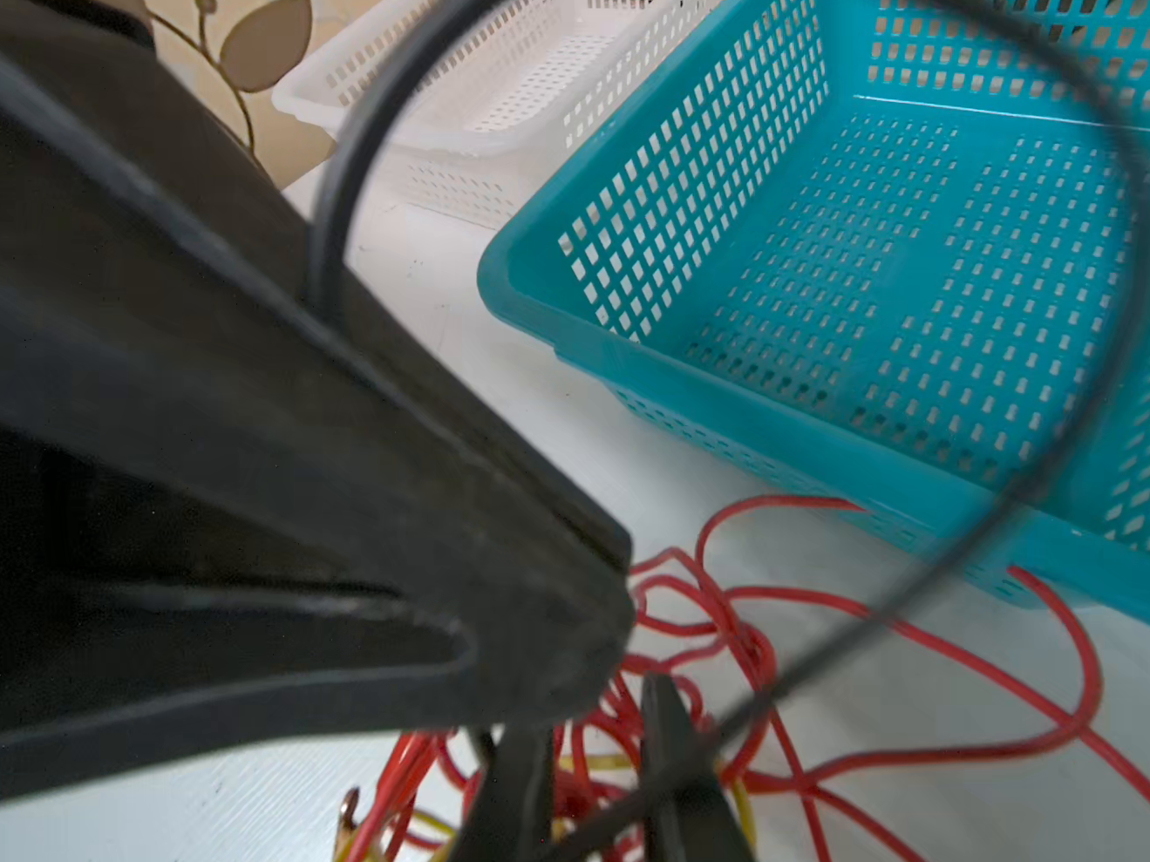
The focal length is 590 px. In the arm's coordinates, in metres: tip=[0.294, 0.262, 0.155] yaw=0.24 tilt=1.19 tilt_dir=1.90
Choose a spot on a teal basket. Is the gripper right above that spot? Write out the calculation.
Teal basket: pixel (820, 251)
Spot straight below the gripper: (684, 819)
Gap right in the image ≈ 0.106 m
Gap up in the image ≈ 0.246 m
Image right, in the arm's axes = (cos(yaw), sin(yaw)) = (cos(0.24), sin(0.24)) = (0.971, 0.238)
Image up, in the arm's axes = (-sin(yaw), cos(yaw)) = (-0.238, 0.971)
Move = gap right · image right + gap up · image up = 0.106 · (0.971, 0.238) + 0.246 · (-0.238, 0.971) = (0.044, 0.264) m
Goal = tip + move = (0.294, 0.262) + (0.044, 0.264) = (0.338, 0.526) m
Distance to move = √(0.044² + 0.264²) = 0.268 m
Lined up (within 0.02 m)? 0.268 ≥ 0.02, so no
